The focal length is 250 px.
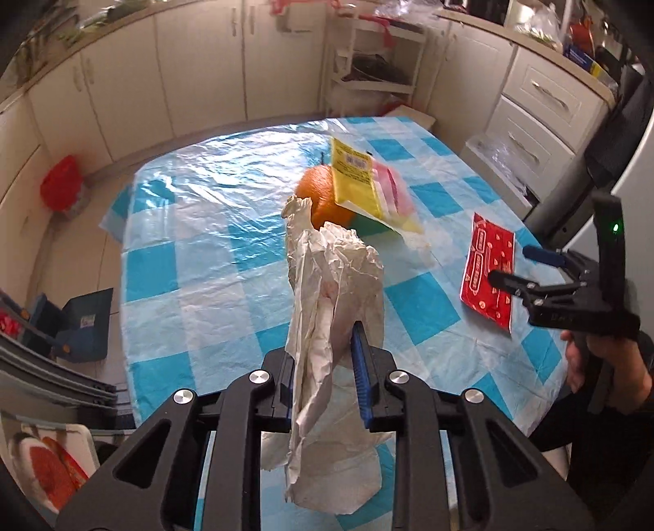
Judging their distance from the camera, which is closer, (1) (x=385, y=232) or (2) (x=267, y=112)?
(1) (x=385, y=232)

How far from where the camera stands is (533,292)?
0.485 feet

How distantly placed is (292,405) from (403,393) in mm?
35

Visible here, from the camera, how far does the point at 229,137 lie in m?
0.317

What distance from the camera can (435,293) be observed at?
21.4 centimetres

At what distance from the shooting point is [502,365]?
0.574 feet

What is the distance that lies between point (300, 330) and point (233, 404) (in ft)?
0.133

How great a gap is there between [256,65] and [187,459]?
1220mm

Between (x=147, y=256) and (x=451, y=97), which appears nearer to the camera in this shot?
(x=147, y=256)

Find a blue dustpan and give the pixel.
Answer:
[82, 327]

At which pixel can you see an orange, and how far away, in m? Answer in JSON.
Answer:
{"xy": [323, 196], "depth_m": 0.225}

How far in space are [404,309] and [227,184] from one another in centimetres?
23.1

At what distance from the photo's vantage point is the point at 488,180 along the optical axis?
67.3 cm

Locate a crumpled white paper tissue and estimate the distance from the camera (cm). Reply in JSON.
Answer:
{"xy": [327, 286], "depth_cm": 10.9}

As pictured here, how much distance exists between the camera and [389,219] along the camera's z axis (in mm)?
237

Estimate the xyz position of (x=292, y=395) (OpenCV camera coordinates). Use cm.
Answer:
(-1.1, 4.3, 7.5)

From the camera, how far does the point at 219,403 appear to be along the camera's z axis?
2.63 inches

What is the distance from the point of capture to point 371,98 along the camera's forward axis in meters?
0.924

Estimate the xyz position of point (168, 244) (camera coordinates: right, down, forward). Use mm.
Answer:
(-153, -21, 212)

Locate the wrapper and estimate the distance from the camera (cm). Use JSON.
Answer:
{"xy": [489, 274], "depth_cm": 20.1}

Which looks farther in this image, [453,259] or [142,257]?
[453,259]
